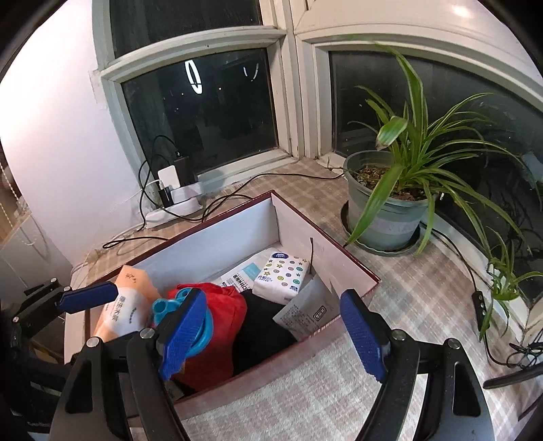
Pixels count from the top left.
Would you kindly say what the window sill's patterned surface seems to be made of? It seems to be made of small mosaic-like tiles or a printed covering that looks like them.
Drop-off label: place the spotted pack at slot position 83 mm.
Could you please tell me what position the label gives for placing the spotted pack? The label gives a position of 83 mm.
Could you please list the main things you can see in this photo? I can see an open box holding a spotted pack, a red item, a grey packet and a light blue object, along with a potted plant, black cables, windows and parts of a black and blue gripper.
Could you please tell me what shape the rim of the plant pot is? The rim of the plant pot is round.
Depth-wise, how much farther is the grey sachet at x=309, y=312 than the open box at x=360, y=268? 36 mm
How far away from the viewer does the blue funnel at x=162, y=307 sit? 148 mm
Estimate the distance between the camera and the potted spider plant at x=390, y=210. 238 mm
